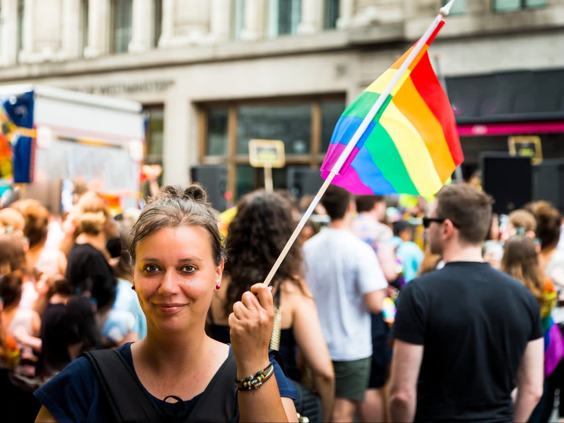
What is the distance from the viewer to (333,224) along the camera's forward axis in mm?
4730

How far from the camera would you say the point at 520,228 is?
19.0ft

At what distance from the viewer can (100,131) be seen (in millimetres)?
10992

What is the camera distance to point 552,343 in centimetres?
454

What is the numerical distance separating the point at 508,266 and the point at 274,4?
15.0 meters

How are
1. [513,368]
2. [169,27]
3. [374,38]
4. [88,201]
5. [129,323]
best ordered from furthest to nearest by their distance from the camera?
[169,27] → [374,38] → [88,201] → [129,323] → [513,368]

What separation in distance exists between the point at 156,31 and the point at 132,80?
163cm

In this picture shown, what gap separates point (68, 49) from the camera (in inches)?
827

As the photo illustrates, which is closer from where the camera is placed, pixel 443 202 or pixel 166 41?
pixel 443 202

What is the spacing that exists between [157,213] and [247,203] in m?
1.79

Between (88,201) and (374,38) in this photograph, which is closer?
(88,201)

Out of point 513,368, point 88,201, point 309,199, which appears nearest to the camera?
point 513,368

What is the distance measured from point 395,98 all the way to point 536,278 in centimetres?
248

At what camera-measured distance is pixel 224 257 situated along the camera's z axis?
200 cm

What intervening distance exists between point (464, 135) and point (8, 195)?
1071cm

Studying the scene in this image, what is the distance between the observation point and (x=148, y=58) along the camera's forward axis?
19125 millimetres

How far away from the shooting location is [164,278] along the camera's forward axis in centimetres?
175

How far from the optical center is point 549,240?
6008mm

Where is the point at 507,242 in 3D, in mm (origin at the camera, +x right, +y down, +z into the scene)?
(1476, 205, 4418)

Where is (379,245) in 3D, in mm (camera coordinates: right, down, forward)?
(808, 284, 5617)

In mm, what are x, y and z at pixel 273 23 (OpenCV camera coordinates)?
(-220, -5031, 18078)

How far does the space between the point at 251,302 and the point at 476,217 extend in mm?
1842

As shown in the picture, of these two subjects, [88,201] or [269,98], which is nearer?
[88,201]
